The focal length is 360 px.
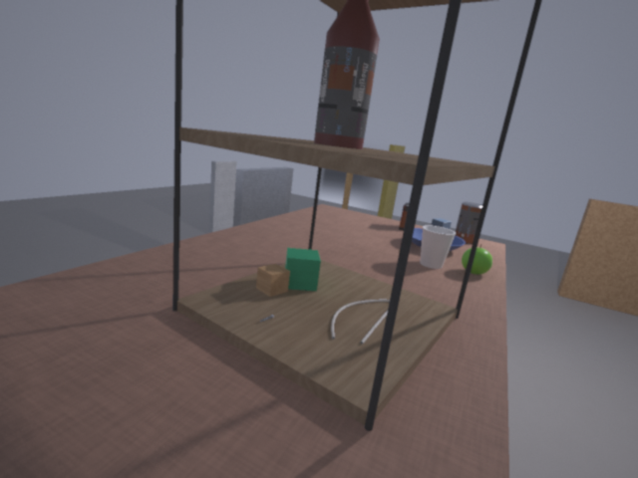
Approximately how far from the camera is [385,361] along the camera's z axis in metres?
0.326

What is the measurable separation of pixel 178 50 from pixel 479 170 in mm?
395

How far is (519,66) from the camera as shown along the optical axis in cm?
49.6

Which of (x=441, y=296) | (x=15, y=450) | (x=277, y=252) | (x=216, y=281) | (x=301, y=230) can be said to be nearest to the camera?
(x=15, y=450)

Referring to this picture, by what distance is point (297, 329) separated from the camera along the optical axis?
479 mm

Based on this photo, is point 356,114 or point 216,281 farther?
point 216,281

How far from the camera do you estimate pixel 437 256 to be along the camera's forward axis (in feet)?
2.721

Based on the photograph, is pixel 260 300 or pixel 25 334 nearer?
pixel 25 334

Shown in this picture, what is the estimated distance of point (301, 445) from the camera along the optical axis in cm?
32.2

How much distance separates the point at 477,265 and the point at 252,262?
1.637 feet

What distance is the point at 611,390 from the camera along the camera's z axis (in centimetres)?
188.2

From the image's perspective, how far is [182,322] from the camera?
0.490 meters

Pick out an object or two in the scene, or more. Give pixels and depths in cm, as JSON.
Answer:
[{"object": "cup", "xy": [435, 246], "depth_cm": 82.2}, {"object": "cube", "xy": [303, 269], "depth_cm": 58.6}]

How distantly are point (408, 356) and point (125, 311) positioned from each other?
1.274 ft

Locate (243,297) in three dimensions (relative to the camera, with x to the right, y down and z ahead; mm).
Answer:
(-115, 89, 547)

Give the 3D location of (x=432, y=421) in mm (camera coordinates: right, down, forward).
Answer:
(117, 189, 370)

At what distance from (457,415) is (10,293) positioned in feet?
1.992

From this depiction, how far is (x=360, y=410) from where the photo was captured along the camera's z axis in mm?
354
